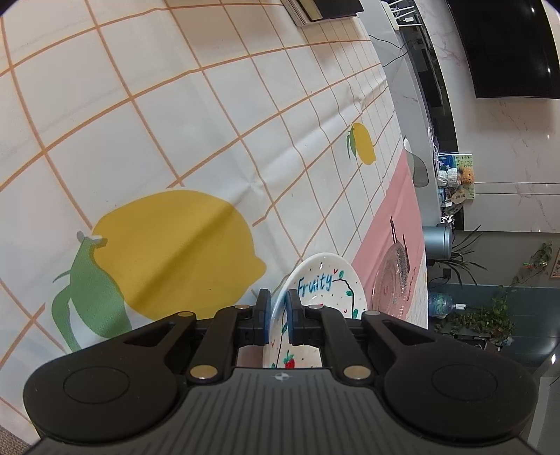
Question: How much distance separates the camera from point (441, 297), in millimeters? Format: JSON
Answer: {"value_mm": 2366}

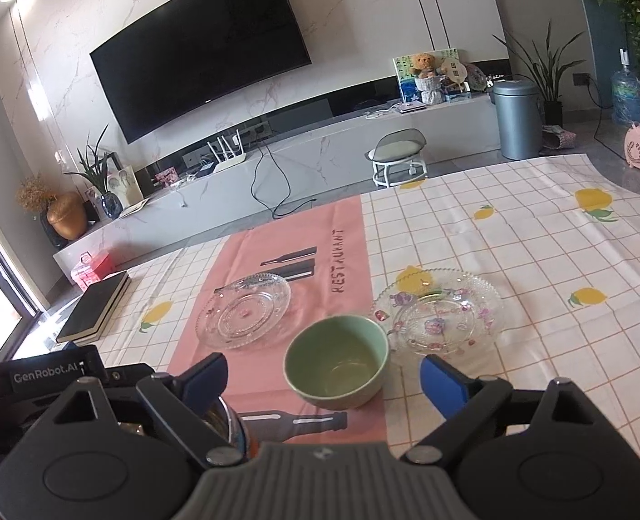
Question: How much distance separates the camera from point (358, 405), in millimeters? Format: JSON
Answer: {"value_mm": 271}

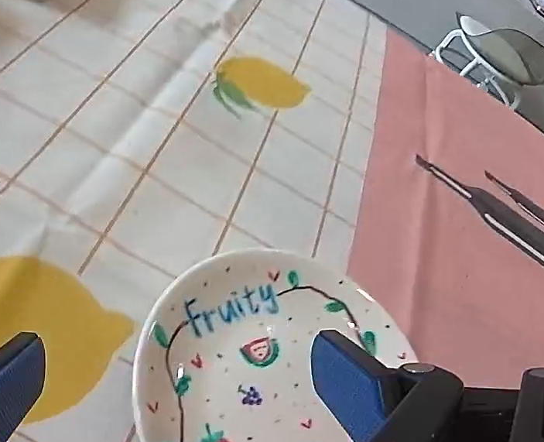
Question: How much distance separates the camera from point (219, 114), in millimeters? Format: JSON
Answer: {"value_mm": 326}

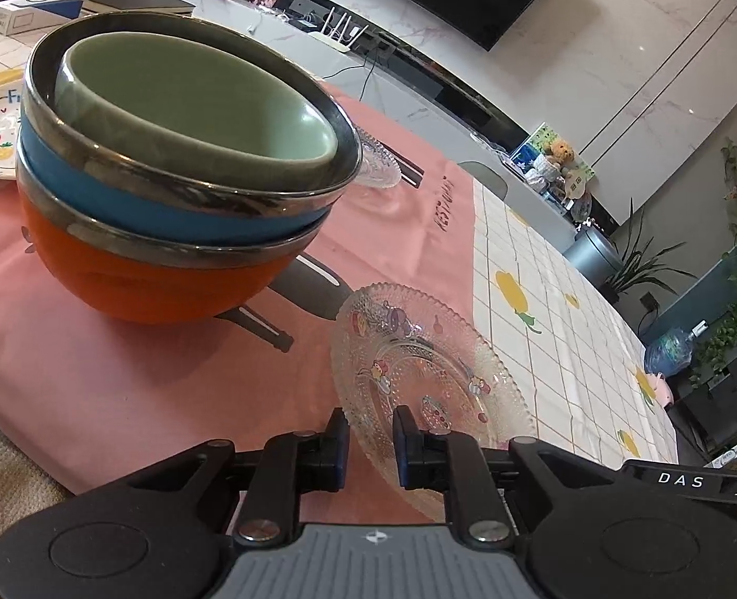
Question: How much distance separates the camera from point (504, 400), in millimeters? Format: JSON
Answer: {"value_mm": 215}

